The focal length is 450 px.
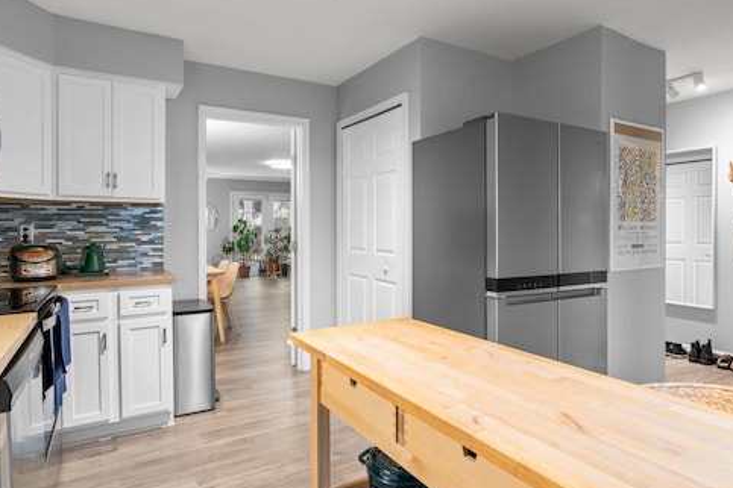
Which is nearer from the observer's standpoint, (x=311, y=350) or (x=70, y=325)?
(x=311, y=350)

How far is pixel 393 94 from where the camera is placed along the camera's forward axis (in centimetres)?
334

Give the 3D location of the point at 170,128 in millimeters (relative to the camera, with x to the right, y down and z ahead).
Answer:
(-1507, -895, 3371)

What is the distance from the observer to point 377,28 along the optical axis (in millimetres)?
2923

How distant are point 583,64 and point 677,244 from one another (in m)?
2.77

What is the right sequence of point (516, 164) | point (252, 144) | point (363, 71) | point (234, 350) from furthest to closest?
1. point (252, 144)
2. point (234, 350)
3. point (363, 71)
4. point (516, 164)

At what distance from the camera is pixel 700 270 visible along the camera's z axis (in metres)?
4.63

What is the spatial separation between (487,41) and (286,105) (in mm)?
1734

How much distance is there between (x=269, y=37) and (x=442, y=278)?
2015 mm

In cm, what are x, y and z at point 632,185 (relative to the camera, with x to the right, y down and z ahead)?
(177, -40, 305)

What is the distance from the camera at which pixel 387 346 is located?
155cm

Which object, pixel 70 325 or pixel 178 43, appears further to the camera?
pixel 178 43

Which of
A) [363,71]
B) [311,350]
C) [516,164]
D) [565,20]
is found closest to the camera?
[311,350]

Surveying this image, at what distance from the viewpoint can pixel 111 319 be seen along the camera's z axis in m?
2.67

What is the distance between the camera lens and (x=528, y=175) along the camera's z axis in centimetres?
247

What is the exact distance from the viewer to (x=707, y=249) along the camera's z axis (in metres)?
4.56

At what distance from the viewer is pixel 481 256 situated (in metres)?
2.45

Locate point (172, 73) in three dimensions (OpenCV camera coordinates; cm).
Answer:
(-135, -119, 302)

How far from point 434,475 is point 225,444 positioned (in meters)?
1.96

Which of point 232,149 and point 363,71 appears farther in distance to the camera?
point 232,149

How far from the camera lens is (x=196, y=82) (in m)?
3.46

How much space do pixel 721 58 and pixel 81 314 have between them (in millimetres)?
4870

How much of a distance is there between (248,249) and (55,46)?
8169 mm
